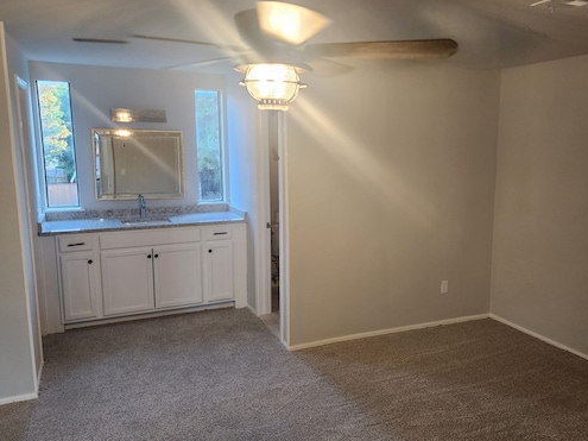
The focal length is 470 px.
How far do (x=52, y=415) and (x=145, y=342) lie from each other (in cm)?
104

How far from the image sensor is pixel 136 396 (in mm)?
3028

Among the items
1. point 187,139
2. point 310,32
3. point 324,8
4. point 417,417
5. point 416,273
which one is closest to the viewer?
point 310,32

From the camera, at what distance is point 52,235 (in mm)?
3918

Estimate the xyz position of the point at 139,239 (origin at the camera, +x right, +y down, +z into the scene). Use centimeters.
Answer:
(-135, 16, 419)

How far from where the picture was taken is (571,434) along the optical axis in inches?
98.6

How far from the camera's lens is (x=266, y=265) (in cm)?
435

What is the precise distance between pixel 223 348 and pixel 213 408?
84cm

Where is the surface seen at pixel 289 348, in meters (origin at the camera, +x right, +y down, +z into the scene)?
(-0.03, 1.00, 3.65)

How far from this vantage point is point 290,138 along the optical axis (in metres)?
3.44

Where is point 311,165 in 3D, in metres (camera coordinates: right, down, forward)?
(0.14, -0.42, 3.52)

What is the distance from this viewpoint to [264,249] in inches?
170

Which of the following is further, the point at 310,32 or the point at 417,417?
the point at 417,417

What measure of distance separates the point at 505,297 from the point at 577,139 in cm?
153

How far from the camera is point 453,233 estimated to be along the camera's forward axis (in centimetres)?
400

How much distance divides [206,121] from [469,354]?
3.29m

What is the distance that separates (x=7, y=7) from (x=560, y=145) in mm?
3615

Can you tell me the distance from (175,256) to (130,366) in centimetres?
116

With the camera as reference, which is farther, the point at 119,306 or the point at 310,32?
the point at 119,306

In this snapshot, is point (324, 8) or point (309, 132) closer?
point (324, 8)

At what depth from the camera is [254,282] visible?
445 cm

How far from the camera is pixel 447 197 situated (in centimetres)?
393

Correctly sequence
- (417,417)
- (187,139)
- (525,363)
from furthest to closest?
(187,139) → (525,363) → (417,417)
